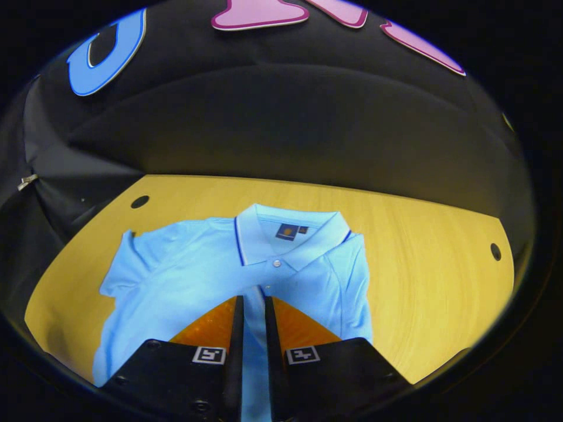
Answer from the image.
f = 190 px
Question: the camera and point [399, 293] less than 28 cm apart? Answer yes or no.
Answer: yes

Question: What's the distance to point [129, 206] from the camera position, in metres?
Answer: 0.348 m, roughly.

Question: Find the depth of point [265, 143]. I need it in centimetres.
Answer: It's roughly 29.6 cm from the lens.

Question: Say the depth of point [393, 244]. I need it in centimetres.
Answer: Roughly 24.4 cm from the viewpoint.

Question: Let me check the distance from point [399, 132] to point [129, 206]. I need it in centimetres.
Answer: Best guess: 57.1 cm.

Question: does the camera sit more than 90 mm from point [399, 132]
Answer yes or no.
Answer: yes

